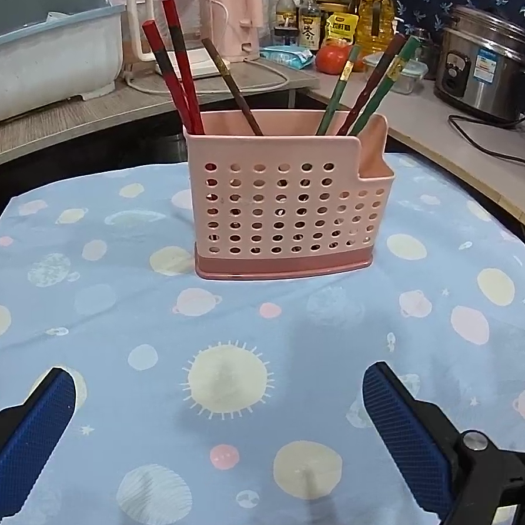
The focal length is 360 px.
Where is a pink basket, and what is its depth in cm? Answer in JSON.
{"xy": [288, 203], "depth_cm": 29.9}
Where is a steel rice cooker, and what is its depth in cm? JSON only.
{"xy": [484, 59], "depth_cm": 53.9}
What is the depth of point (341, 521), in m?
0.184
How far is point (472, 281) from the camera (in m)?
0.331
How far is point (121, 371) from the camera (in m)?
0.280
